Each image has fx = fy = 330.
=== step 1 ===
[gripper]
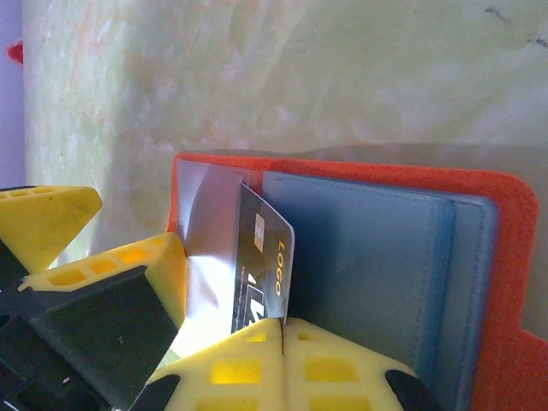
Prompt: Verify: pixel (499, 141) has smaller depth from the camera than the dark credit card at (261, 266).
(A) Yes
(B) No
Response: A

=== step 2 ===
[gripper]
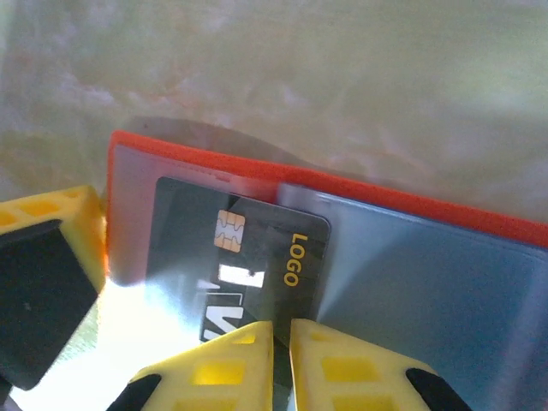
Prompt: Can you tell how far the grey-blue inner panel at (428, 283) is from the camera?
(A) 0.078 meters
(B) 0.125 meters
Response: A

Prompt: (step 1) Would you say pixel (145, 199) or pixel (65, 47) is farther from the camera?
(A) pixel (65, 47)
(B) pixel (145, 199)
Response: A

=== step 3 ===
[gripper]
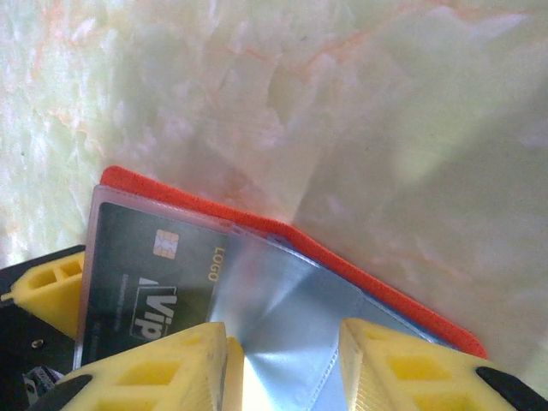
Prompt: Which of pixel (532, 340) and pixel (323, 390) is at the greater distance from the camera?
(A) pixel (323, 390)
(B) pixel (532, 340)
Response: A

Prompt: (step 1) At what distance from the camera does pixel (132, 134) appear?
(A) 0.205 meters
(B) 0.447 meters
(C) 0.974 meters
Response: A

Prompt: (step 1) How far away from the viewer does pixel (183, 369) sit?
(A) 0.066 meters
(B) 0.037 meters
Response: A

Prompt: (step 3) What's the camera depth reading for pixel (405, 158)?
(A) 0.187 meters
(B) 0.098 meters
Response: B

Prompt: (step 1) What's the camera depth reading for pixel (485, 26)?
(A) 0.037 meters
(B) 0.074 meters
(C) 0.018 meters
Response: B

